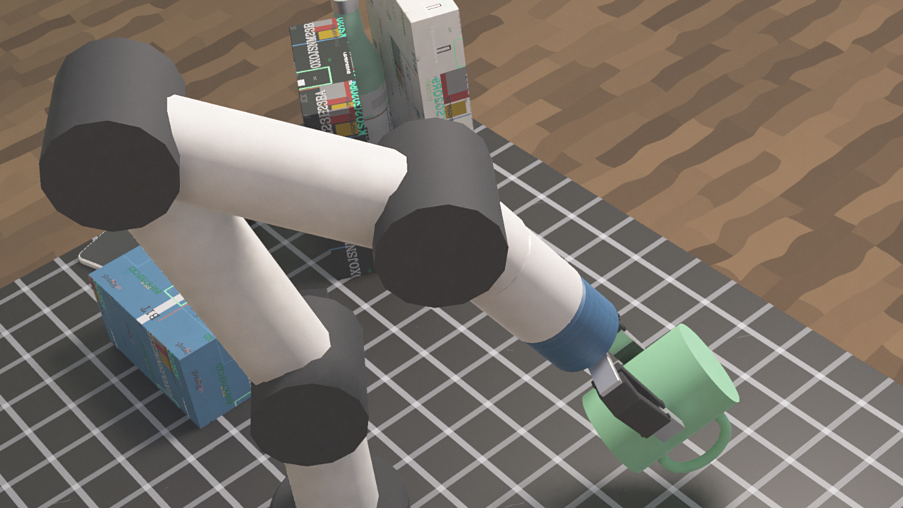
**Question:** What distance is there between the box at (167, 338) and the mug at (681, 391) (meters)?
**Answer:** 0.51

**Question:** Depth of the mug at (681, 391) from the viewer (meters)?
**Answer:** 1.31

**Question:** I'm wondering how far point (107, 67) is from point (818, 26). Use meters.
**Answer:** 2.54

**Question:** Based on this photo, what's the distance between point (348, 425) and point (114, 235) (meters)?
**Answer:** 0.62

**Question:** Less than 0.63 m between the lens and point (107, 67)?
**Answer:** No

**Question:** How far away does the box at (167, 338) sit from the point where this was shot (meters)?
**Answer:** 1.50

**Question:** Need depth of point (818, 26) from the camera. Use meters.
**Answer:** 3.38

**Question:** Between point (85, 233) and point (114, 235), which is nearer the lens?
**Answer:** point (114, 235)

